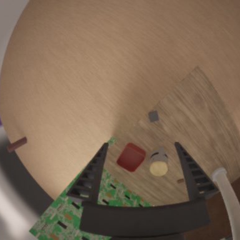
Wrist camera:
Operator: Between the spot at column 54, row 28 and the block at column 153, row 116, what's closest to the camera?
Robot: the block at column 153, row 116
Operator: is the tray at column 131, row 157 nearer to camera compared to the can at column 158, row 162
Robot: no
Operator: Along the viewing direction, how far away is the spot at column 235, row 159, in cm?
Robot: 33.5 centimetres
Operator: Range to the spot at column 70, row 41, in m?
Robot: 1.078 metres
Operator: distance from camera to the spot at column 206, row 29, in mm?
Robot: 593 millimetres
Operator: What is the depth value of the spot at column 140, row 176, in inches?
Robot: 21.1 inches
